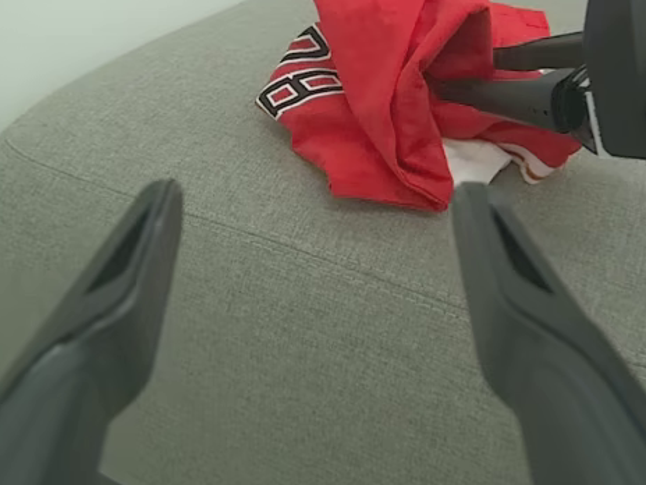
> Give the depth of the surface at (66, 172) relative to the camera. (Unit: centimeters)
roughly 40.4 cm
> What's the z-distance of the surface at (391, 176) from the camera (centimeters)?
roughly 35.1 cm
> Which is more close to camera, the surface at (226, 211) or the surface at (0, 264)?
the surface at (226, 211)
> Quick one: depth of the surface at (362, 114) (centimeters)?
roughly 35.2 cm
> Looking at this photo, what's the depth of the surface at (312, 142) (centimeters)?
roughly 38.0 cm
